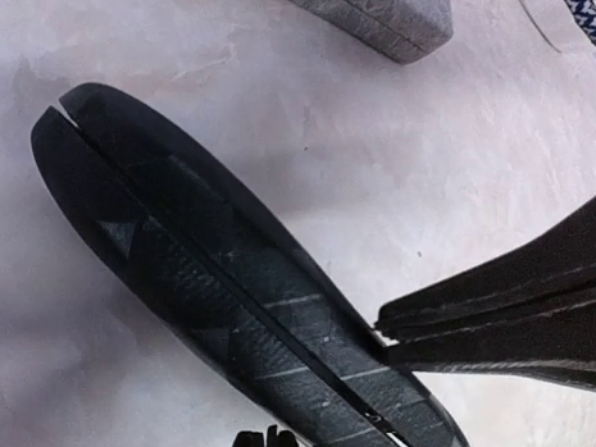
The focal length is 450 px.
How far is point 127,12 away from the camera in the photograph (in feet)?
0.479

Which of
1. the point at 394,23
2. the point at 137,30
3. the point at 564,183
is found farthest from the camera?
the point at 564,183

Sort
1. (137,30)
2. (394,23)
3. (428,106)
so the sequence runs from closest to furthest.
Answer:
(137,30)
(394,23)
(428,106)

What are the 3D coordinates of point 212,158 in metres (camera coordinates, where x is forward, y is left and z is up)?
(0.091, 0.018, 0.013)

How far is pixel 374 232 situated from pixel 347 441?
4.30 inches

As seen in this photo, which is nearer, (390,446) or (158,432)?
(390,446)

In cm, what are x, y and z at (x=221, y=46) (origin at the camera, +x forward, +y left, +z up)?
(16.6, 2.9, 6.9)

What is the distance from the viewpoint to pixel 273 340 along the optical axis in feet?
0.282

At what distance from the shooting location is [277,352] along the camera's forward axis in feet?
0.283

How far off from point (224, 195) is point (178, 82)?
3.37 inches

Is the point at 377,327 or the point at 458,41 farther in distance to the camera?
the point at 458,41

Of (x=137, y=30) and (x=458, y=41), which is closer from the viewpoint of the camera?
(x=137, y=30)

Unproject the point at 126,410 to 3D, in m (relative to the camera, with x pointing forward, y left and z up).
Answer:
(0.120, 0.050, -0.056)

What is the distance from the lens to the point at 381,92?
211mm

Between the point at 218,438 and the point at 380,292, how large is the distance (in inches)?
3.44

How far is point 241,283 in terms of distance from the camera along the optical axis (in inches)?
3.32

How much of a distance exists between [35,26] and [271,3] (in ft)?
0.335

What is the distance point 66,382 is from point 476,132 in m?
0.244

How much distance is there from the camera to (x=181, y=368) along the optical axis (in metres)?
0.133

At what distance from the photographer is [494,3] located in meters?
0.326

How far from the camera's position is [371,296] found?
0.593ft

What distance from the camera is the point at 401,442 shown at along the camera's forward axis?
94 mm

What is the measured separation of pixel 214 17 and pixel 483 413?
0.228 meters
